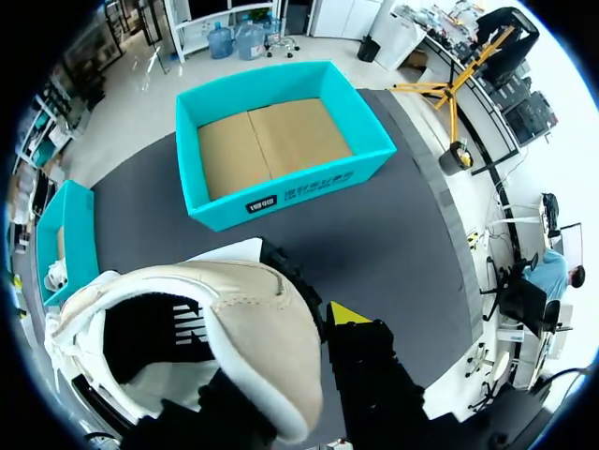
Which of the two, the brown cardboard floor at 267,141 or point 395,95, is further from the camera?
Answer:
point 395,95
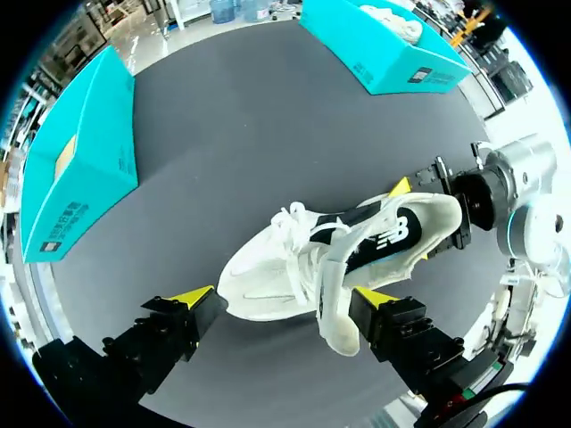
Which of the two, point 229,278 or point 353,146, is further from the camera?
Answer:
point 353,146
